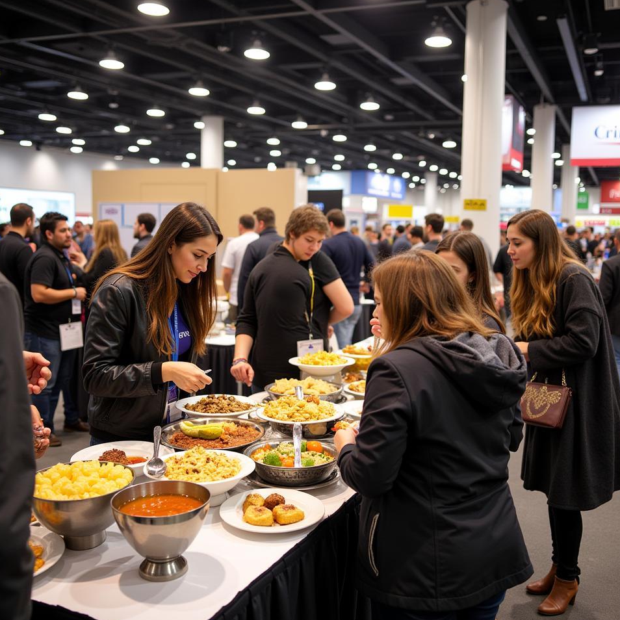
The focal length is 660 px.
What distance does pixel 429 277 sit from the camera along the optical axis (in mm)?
1528

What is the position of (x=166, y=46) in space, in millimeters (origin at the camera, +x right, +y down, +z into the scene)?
(-2076, -3800, 9422)

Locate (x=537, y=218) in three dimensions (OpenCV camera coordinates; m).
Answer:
(0.88, -0.35, 2.55)

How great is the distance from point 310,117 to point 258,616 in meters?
14.7

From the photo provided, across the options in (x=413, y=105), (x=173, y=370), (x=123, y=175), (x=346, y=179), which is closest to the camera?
(x=173, y=370)

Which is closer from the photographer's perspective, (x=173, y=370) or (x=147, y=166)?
(x=173, y=370)

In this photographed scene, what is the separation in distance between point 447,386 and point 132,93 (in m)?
11.9

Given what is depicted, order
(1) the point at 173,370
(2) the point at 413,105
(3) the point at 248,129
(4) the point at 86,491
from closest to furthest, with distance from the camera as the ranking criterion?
1. (4) the point at 86,491
2. (1) the point at 173,370
3. (2) the point at 413,105
4. (3) the point at 248,129

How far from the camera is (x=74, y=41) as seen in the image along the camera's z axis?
918cm

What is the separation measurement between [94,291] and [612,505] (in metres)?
3.49

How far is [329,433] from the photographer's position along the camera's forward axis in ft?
8.00

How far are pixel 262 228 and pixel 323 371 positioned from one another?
10.5ft

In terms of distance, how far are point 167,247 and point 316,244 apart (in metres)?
1.18

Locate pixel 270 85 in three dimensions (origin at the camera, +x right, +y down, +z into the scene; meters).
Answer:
(-0.71, -4.07, 11.86)

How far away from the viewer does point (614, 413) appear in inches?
98.3

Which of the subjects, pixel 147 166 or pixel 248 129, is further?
pixel 147 166

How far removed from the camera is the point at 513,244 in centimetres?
262

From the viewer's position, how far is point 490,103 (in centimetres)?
680

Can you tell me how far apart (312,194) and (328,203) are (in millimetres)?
741

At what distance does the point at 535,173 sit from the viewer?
12218 millimetres

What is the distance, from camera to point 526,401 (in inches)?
98.8

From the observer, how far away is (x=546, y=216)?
254 cm

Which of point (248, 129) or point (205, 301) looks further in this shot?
point (248, 129)
